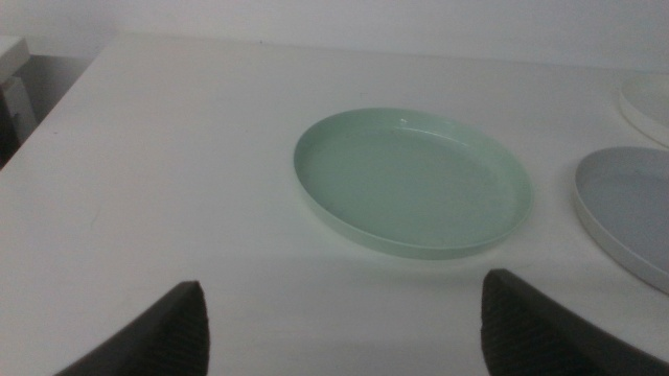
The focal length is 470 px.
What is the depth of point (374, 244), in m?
0.311
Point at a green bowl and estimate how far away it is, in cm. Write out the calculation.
Location: (411, 180)
Endpoints: (294, 155), (526, 213)
Size in the image = √((526 - 294)² + (213 - 155)²) = 239 px
True size ≈ 18.1 cm
Distance = focal length · true size / size in the image = 470 · 18.1 / 239 = 35.6 cm
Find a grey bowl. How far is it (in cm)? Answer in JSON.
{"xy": [627, 209], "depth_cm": 37.8}
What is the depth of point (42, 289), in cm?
27.1
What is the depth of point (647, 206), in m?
0.383
